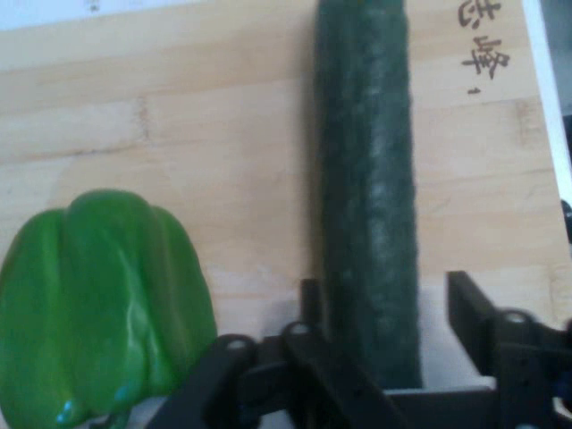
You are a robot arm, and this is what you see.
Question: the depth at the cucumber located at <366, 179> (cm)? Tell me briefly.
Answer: Roughly 17.2 centimetres.

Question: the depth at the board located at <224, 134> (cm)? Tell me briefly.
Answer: Roughly 24.6 centimetres.

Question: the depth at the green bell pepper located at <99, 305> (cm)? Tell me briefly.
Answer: Roughly 17.9 centimetres.

